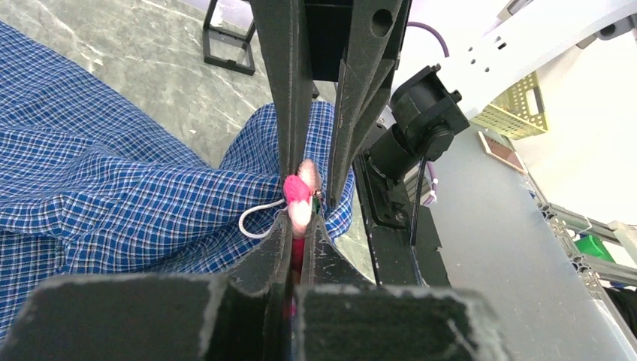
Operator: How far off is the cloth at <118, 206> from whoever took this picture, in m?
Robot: 0.203 meters
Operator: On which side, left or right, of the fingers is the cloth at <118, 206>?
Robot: left
